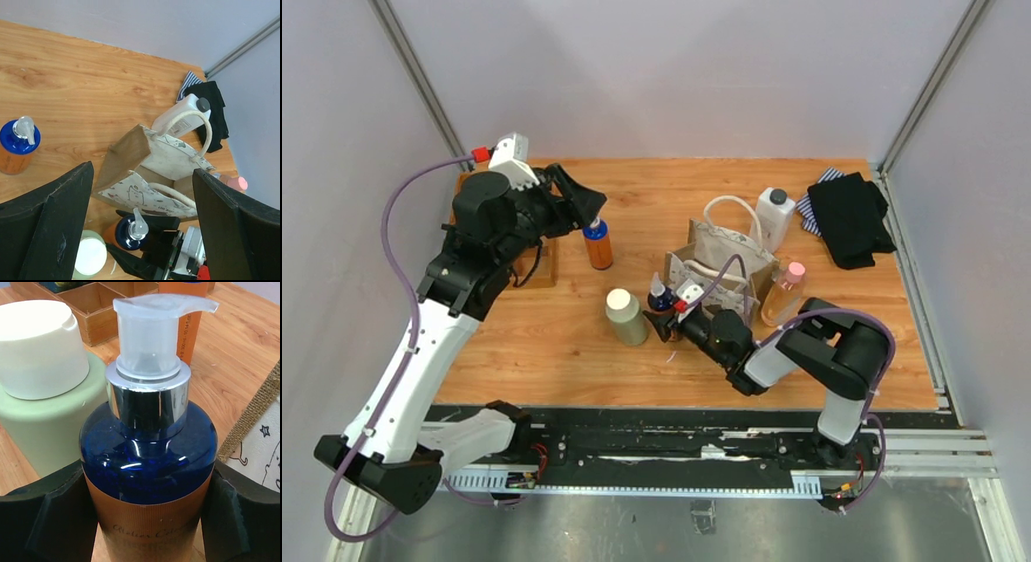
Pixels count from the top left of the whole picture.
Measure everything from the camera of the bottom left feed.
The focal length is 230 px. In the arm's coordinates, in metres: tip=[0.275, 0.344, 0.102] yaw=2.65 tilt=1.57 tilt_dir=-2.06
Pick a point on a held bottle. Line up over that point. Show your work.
Held bottle: pixel (150, 457)
Where the gripper would land: (145, 500)
Gap right in the picture: about -0.002 m
Gap up in the picture: about -0.042 m, ignoring height (the point only appears above the landing spot because of the viewpoint)
Picture right, in the arm's axes = (cos(yaw), sin(yaw)) = (cos(2.65), sin(2.65)) = (-0.882, 0.472)
Picture up, in the arm's axes = (-sin(yaw), cos(yaw)) = (-0.472, -0.882)
Move = gap right * picture right + gap up * picture up = -0.002 * (-0.882, 0.472) + (-0.042) * (-0.472, -0.882) = (0.022, 0.036) m
Goal = tip + move = (0.275, 0.344) + (0.022, 0.036) = (0.297, 0.380) m
Distance to move = sqrt(0.022^2 + 0.036^2) = 0.042 m
Lined up already (within 0.02 m)? 0.042 >= 0.02, so no
